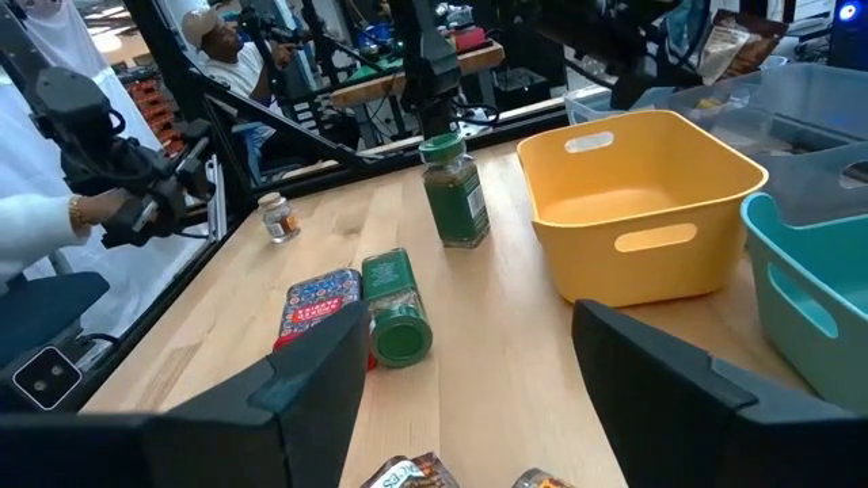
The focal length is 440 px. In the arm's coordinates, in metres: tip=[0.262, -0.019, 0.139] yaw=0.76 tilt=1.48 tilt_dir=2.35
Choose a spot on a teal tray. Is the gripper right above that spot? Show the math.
Teal tray: pixel (809, 289)
Where the gripper would land: below the image
Error right in the image ≈ 0.141 m
Error up in the image ≈ 0.070 m
Image right, in the arm's axes = (cos(yaw), sin(yaw)) = (cos(0.76), sin(0.76)) = (0.725, 0.689)
Image up, in the arm's axes = (-sin(yaw), cos(yaw)) = (-0.689, 0.725)
Move = error right × image right + error up × image up = 0.141 × (0.725, 0.689) + 0.070 × (-0.689, 0.725) = (0.054, 0.148) m
New position = tip + move = (0.262, -0.019) + (0.054, 0.148) = (0.316, 0.129) m
Distance to move = √(0.054² + 0.148²) = 0.158 m
Lined up (within 0.02 m)? 0.158 ≥ 0.02, so no
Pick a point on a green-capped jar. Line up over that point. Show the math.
Green-capped jar: pixel (402, 338)
Where the gripper would land: below the image
Error right in the image ≈ -0.063 m
Error up in the image ≈ 0.165 m
Image right, in the arm's axes = (cos(yaw), sin(yaw)) = (cos(0.76), sin(0.76)) = (0.725, 0.689)
Image up, in the arm's axes = (-sin(yaw), cos(yaw)) = (-0.689, 0.725)
Move = error right × image right + error up × image up = -0.063 × (0.725, 0.689) + 0.165 × (-0.689, 0.725) = (-0.159, 0.076) m
New position = tip + move = (0.262, -0.019) + (-0.159, 0.076) = (0.103, 0.057) m
Distance to move = √((-0.159)² + 0.076²) = 0.176 m
Lined up before moving (within 0.02 m)? 0.176 ≥ 0.02, so no
